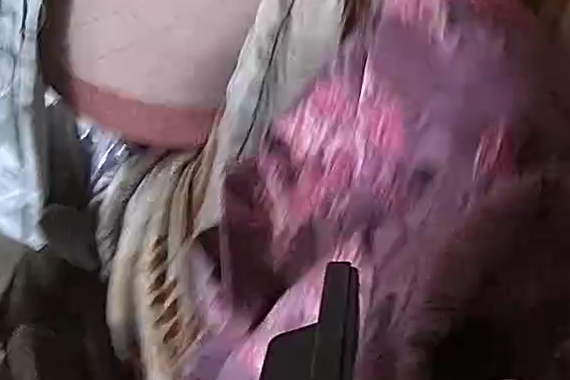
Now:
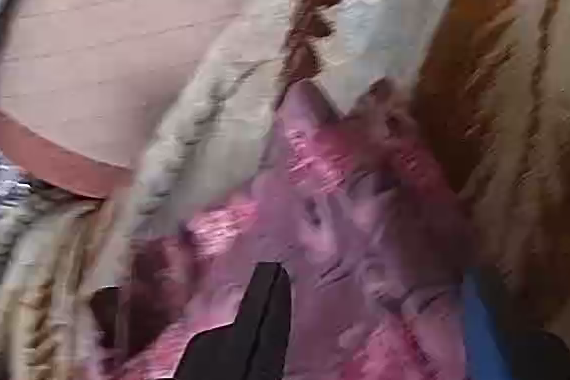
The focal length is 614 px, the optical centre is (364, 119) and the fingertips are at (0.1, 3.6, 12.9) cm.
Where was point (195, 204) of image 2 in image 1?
[279, 111]
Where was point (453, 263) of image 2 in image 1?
[550, 86]
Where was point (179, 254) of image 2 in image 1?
[271, 164]
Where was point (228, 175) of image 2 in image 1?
[305, 73]
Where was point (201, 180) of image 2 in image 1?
[283, 88]
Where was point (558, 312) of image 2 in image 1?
out of view
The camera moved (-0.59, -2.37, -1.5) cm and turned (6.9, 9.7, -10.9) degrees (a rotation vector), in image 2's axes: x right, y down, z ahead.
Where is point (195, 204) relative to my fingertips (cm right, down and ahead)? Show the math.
Same point in image 1: (279, 111)
Lens distortion: small
Corrected for the turn = (279, 111) rotated by (-6.9, -9.7, 10.9) degrees = (165, 159)
Shift in y = 159 - 204 = -45 px
Pixels from centre = 159 - 119 = 40 px
Depth = (focal length × move down - pixels from centre × move ahead) / shift = (614 × (-2.37) - 40 × (-1.5)) / (-45) = (-1455.18 - (-60)) / (-45) = -1395.18 / (-45) = 31.0 cm
Right of the camera ≈ -8.8 cm
Down from the camera ≈ 4.5 cm
From the fingertips = (right, down, depth) - fingertips = (-8.8, 4.5, 31.0) - (0.1, 3.6, 12.9) = (-8.9, 0.9, 18.1) cm
Between the fingers? no
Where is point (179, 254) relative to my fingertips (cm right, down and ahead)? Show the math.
Same point in image 1: (271, 164)
Lens distortion: too large to triangulate
Estimated depth ≈ 27.3 cm
Right of the camera ≈ -8.6 cm
Down from the camera ≈ 6.3 cm
From the fingertips = (right, down, depth) - fingertips = (-8.6, 6.3, 27.3) - (0.1, 3.6, 12.9) = (-8.7, 2.7, 14.4) cm
Between the fingers? no
